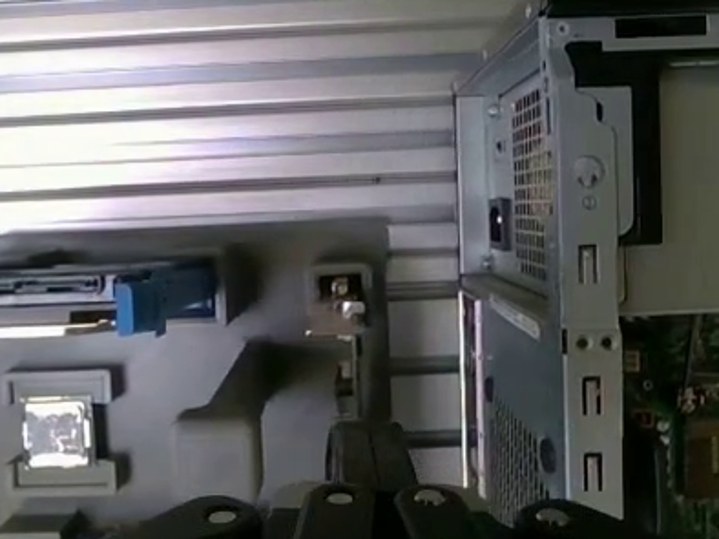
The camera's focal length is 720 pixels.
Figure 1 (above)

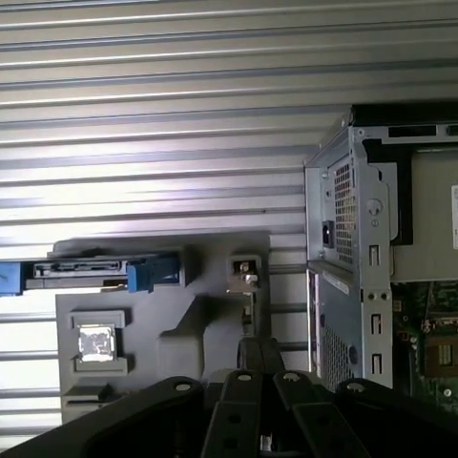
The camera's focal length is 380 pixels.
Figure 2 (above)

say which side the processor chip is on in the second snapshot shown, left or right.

left

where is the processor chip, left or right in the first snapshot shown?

left

